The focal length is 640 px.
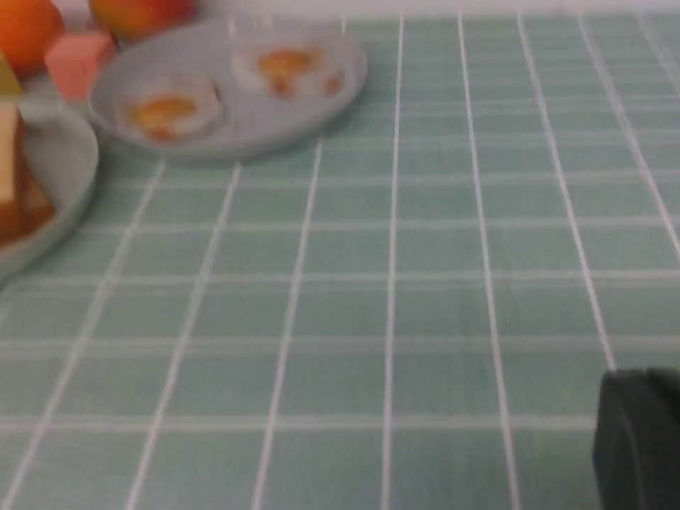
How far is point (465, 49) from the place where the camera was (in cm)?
50.1

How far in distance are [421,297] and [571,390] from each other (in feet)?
0.273

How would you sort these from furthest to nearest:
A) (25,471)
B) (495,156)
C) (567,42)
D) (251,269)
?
(567,42) → (495,156) → (251,269) → (25,471)

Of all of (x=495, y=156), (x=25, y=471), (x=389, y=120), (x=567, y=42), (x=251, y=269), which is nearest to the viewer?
(x=25, y=471)

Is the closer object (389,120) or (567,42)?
(389,120)

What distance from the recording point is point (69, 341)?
0.314m

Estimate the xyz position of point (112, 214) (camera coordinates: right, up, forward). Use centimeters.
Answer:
(-13.1, 2.3, 38.3)

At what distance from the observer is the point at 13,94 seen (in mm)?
484

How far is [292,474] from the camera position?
0.248m

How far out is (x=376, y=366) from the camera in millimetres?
282

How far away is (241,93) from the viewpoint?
47.1cm

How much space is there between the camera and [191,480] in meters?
0.252

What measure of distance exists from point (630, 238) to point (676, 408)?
257 mm

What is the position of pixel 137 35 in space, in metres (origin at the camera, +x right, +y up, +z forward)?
(-0.150, 0.164, 0.499)

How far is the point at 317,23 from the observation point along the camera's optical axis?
1.816ft

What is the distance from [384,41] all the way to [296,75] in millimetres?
94

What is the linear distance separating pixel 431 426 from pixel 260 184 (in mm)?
195

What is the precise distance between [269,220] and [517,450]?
18.9cm

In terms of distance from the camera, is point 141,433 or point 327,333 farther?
point 327,333

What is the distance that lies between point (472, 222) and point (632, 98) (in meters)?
0.173

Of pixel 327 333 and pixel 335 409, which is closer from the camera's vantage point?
pixel 335 409

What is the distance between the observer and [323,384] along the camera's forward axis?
279mm

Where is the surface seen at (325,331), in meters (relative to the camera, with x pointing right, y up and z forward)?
(-0.007, -0.036, 0.301)
